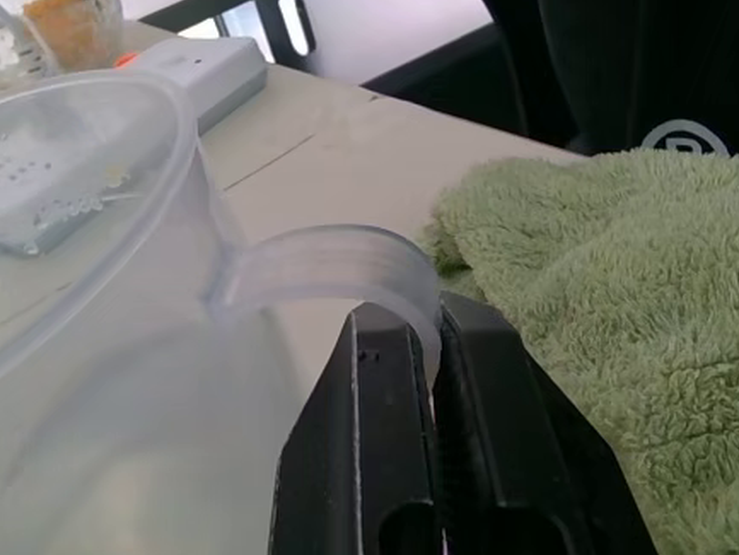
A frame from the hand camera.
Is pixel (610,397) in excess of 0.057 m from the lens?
yes
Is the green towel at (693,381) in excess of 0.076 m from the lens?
yes
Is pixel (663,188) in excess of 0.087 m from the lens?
yes
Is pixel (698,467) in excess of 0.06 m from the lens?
yes
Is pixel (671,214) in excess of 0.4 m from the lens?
no
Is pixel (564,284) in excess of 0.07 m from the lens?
yes
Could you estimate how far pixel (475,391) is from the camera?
about 0.07 m
